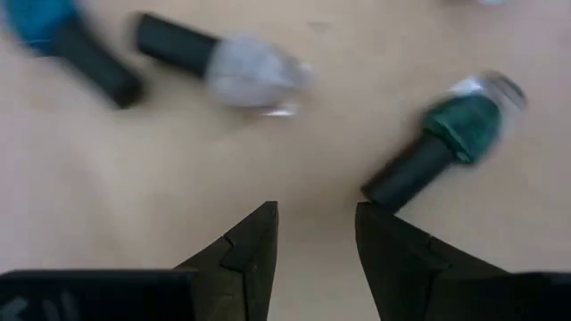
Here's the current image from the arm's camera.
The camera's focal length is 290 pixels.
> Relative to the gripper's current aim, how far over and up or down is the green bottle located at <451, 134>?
46 millimeters right, then 31 millimeters up
